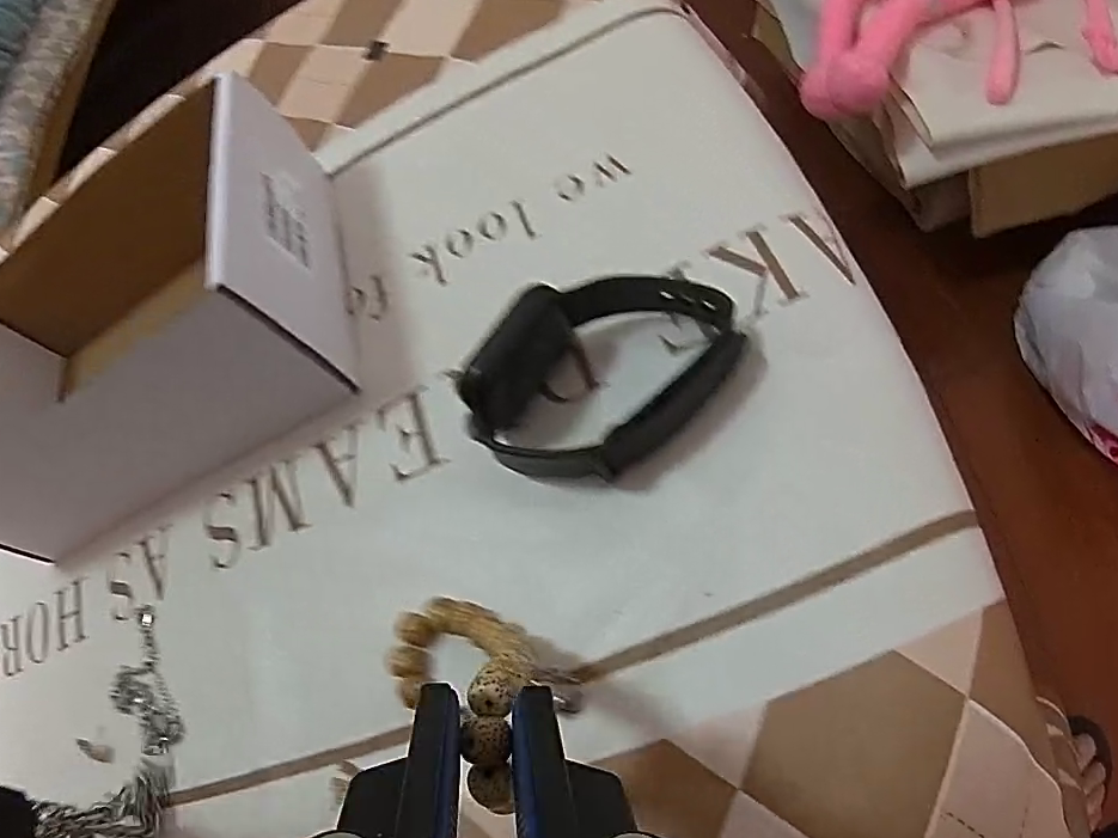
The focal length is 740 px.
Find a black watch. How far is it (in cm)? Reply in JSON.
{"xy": [525, 344], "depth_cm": 18.9}
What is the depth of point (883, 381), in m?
0.173
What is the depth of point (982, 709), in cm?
14.2
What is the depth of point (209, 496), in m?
0.261
